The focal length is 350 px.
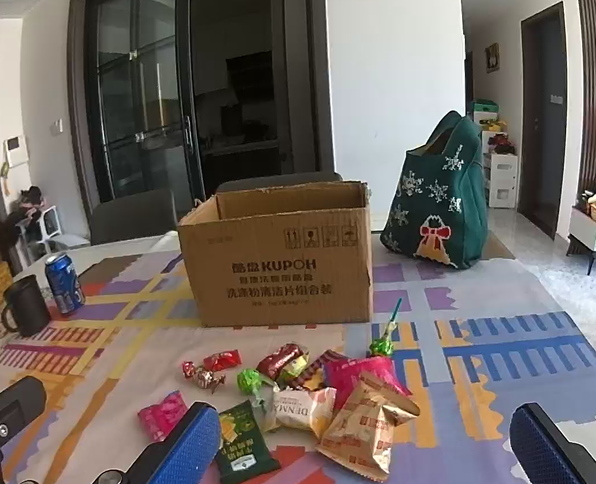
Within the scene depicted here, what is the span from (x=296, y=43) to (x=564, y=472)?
187.4 centimetres

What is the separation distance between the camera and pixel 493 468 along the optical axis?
0.654ft

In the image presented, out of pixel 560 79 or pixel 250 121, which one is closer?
pixel 560 79

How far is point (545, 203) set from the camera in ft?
9.22

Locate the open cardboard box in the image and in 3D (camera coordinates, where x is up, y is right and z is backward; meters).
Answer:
(281, 261), at (-0.022, -0.019, -0.408)

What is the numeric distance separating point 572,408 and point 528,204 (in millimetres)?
3610

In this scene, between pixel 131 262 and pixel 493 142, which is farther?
pixel 493 142

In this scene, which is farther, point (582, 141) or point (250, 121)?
point (250, 121)

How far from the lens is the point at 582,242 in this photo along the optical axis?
6.127 feet

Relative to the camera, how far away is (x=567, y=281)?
1.75 m

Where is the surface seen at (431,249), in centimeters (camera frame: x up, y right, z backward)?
(-0.8, 20.8, -52.8)

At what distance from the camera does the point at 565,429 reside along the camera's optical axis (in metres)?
0.21

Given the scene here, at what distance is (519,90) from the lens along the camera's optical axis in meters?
2.86

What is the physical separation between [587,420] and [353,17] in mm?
1621

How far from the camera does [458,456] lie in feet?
0.73

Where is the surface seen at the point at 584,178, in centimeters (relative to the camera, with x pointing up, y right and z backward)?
(56.7, 202.0, -192.3)

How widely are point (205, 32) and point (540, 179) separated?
396.8 centimetres

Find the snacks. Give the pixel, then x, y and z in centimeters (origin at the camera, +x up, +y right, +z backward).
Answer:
(304, 398), at (-13.3, 0.2, -28.2)

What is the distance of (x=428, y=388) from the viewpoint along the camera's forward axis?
302 millimetres
